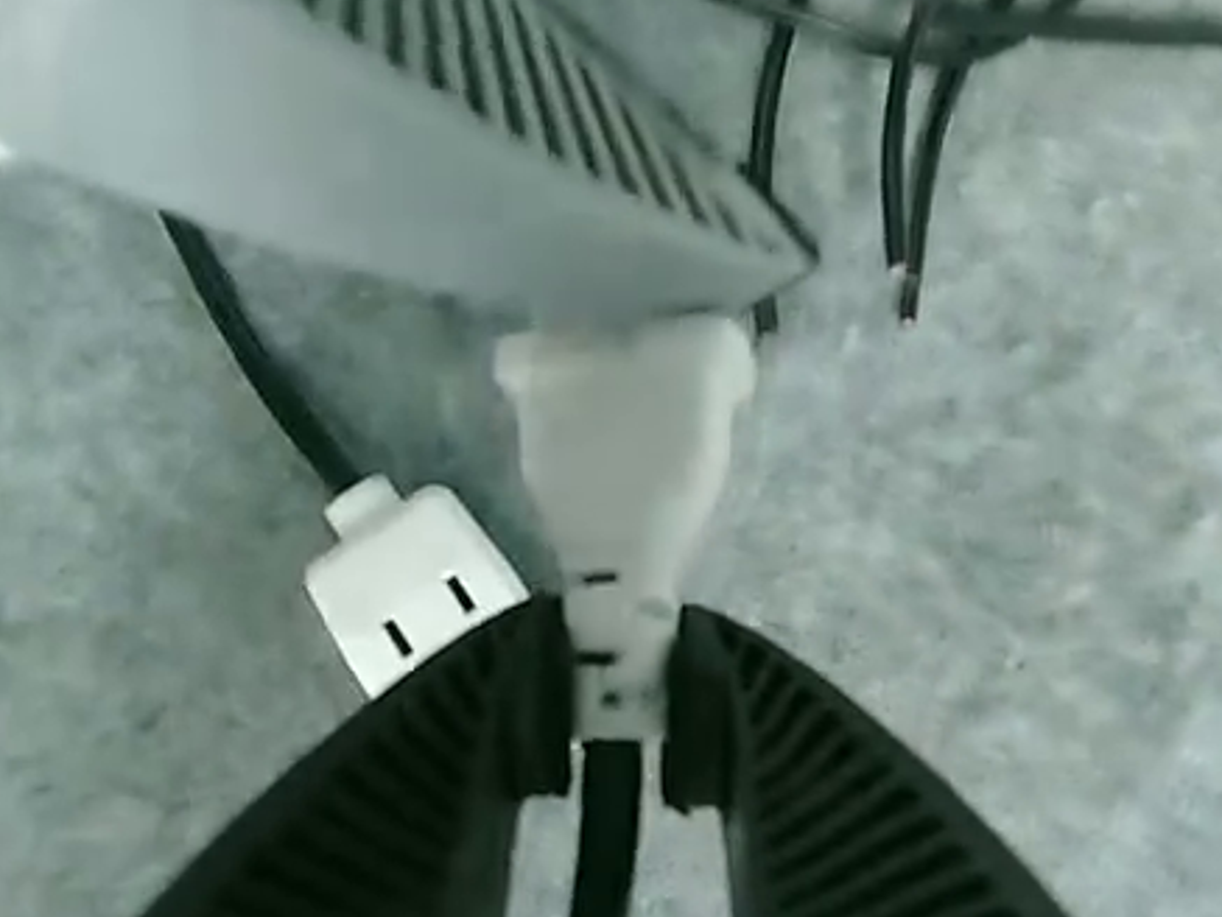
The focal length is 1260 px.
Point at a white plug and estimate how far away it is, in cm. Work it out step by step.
Position in the image: (412, 577)
Edge pixels: (323, 618), (473, 520)
Span in pixels = √((473 − 323)² + (618 − 520)²) = 179 px
Physical span ≈ 2.8 cm
Distance = focal length × physical span ÷ span in pixels = 1260 × 2.8 ÷ 179 = 19.7 cm
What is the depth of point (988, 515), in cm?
24.0
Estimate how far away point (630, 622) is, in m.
0.124
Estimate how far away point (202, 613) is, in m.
0.218
